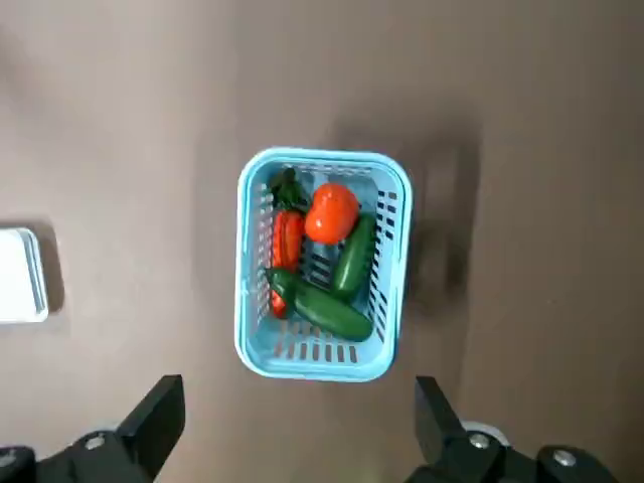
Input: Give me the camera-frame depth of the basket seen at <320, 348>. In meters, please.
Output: about 0.532 meters
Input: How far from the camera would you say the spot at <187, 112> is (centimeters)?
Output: about 57.6 centimeters
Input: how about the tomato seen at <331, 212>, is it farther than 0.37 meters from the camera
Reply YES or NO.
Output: YES
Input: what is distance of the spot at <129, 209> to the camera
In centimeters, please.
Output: about 60.0 centimeters
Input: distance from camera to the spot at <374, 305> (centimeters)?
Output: about 55.9 centimeters
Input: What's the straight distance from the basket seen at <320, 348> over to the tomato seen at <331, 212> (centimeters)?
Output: about 18.6 centimeters
